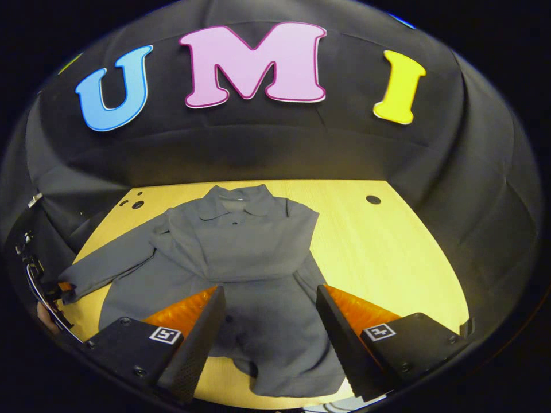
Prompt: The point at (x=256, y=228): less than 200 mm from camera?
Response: No

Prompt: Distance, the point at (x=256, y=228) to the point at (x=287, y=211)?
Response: Straight line: 106 mm.

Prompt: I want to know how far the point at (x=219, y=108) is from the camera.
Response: Approximately 400 mm.

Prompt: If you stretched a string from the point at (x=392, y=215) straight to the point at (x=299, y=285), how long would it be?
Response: It comes to 400 mm.

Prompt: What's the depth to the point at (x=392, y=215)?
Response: The camera is 504 mm from the point at (x=392, y=215).

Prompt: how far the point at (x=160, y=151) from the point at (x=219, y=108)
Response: They're about 260 mm apart.

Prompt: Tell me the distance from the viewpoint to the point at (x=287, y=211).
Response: Its depth is about 507 mm.

